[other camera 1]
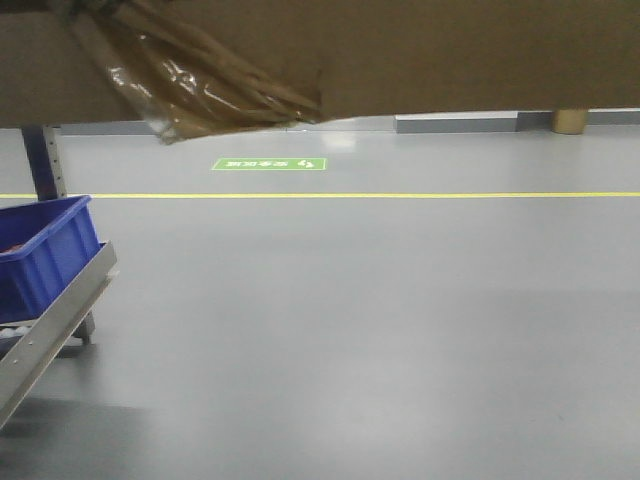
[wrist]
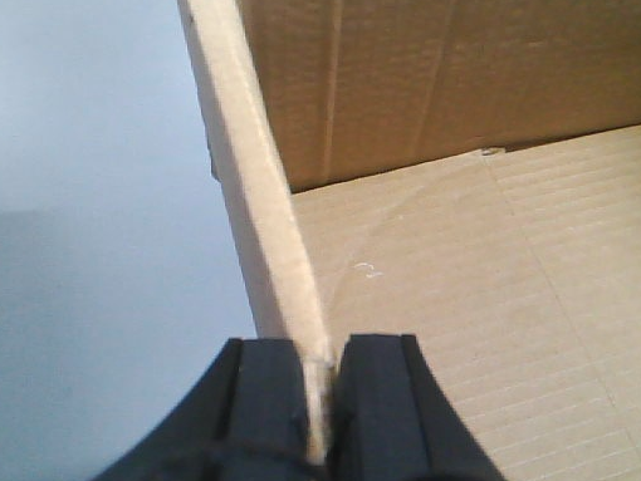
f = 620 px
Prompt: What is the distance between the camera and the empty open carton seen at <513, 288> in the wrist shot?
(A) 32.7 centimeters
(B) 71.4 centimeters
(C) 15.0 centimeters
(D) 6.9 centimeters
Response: (A) 32.7 centimeters

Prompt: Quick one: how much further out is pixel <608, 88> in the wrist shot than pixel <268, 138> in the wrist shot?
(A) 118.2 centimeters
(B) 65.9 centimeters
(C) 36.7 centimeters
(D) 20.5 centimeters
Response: (D) 20.5 centimeters

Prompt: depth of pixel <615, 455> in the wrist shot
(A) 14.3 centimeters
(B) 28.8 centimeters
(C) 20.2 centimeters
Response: (B) 28.8 centimeters

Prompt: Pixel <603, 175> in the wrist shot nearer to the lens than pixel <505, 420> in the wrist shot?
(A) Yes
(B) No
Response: (B) No

